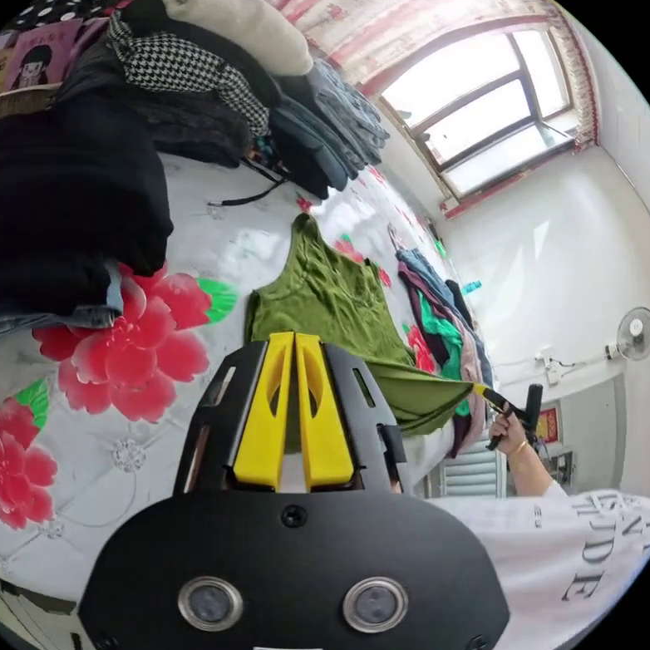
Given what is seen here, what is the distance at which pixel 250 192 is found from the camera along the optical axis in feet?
1.36

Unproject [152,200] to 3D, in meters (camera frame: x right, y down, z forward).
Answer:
(-0.143, -0.109, 0.148)

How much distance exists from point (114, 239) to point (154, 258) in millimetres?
55

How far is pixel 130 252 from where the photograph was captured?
6.57 inches

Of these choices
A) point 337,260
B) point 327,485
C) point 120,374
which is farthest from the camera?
point 337,260

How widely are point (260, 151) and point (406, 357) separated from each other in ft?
2.05

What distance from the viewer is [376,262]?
0.72 metres

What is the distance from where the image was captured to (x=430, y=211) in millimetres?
2243

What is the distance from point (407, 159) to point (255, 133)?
1839 millimetres

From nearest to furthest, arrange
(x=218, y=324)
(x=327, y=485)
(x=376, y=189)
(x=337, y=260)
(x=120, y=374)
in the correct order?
(x=327, y=485) → (x=120, y=374) → (x=218, y=324) → (x=337, y=260) → (x=376, y=189)

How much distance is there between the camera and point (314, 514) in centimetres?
4.5

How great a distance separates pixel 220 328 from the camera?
0.27m

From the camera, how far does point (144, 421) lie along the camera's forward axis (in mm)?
170

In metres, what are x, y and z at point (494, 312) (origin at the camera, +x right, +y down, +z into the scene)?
(1.644, -0.138, 1.937)

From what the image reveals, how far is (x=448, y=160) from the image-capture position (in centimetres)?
191.1

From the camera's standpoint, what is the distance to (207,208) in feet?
1.04

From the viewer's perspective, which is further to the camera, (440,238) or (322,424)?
(440,238)

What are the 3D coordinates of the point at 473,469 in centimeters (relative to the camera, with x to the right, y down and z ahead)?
(146.5, 133.8, 173.2)

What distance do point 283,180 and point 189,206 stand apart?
0.30 metres

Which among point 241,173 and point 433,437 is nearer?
point 241,173

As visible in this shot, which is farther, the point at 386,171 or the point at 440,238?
the point at 440,238

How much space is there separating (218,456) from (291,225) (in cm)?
48.3

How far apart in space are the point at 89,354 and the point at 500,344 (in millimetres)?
2552
